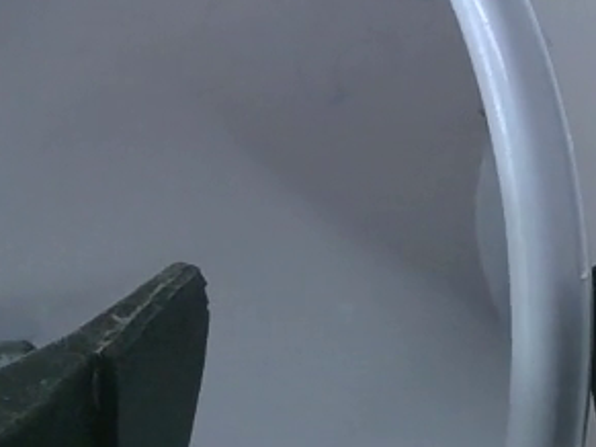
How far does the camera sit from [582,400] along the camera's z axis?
13.7 centimetres

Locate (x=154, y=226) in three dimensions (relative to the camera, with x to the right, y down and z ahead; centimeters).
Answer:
(-4.8, 0.1, 31.0)

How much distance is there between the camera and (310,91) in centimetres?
30.7

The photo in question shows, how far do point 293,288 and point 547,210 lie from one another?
0.19m

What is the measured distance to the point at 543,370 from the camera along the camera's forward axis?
5.36 inches

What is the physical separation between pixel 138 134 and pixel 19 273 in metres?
0.06

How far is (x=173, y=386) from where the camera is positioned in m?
0.13

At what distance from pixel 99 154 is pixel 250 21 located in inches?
2.66

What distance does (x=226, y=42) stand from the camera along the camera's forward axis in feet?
0.95

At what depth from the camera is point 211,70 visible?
0.30 m

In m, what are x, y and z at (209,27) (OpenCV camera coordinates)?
(-0.027, -0.062, 0.287)

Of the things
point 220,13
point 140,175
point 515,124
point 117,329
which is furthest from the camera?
point 140,175

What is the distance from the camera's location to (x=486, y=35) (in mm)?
138

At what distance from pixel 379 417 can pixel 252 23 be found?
136 millimetres

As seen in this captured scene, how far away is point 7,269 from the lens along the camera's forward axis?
1.006 feet

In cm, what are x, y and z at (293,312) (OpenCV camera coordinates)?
(-0.1, 3.0, 31.0)

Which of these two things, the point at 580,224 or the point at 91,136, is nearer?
the point at 580,224

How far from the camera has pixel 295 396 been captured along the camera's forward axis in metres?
0.29

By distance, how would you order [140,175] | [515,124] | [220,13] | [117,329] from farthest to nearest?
[140,175] > [220,13] > [515,124] > [117,329]

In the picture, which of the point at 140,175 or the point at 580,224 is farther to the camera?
the point at 140,175

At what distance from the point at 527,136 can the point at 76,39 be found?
0.19 meters

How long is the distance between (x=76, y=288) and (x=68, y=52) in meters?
0.08

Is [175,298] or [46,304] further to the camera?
[46,304]
